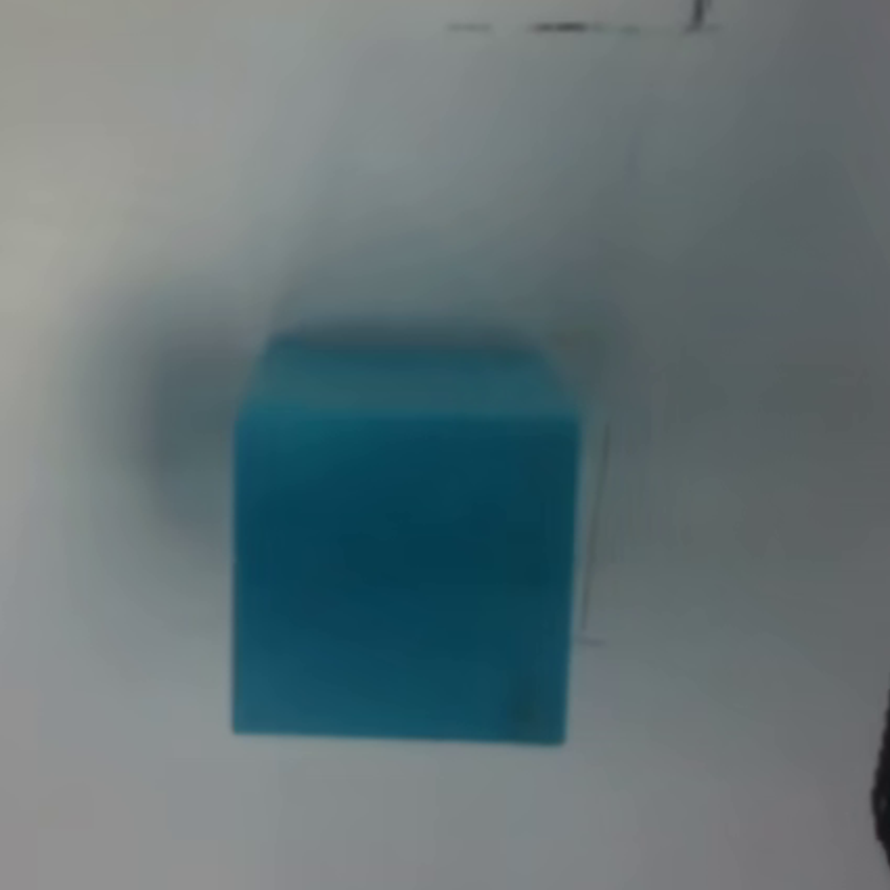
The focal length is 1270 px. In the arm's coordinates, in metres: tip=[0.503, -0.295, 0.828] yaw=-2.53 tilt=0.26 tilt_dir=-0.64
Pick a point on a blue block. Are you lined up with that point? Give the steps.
Blue block: at (405, 472)
Where the gripper would land: (344, 600)
Gap right in the picture ≈ 0.007 m
Gap up in the picture ≈ 0.016 m
Picture right, in the arm's axes = (cos(yaw), sin(yaw)) = (cos(-2.53), sin(-2.53)) = (-0.819, -0.574)
Picture up, in the arm's axes = (-sin(yaw), cos(yaw)) = (0.574, -0.819)
Move = gap right * picture right + gap up * picture up = 0.007 * (-0.819, -0.574) + 0.016 * (0.574, -0.819) = (0.003, -0.017) m
Goal = tip + move = (0.503, -0.295) + (0.003, -0.017) = (0.506, -0.312) m
Length of the move = sqrt(0.003^2 + (-0.017)^2) = 0.017 m
Lined up (within 0.02 m)? 0.017 < 0.02, so yes
